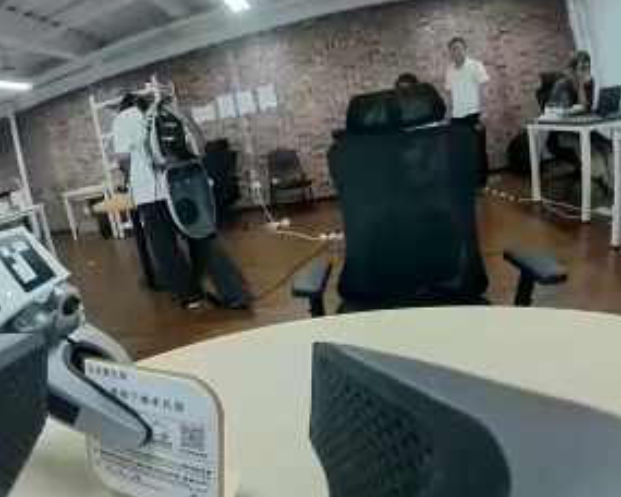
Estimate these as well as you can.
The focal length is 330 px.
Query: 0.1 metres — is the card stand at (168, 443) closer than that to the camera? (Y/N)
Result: N
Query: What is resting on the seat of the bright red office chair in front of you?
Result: The office chair is black, not red.
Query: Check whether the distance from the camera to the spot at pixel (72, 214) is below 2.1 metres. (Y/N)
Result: N
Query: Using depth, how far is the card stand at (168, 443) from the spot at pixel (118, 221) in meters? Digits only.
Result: 4.4
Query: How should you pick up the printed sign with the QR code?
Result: Grip it gently by its edges, without bending it.
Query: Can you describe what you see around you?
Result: I'm at a round, light-coloured table with a printed sign on it and a black office chair behind it. Beyond that is a room with a brick-patterned wall, a dark reddish-brown floor and white desks. Several people are in the background, some standing and at least one sitting at a desk.
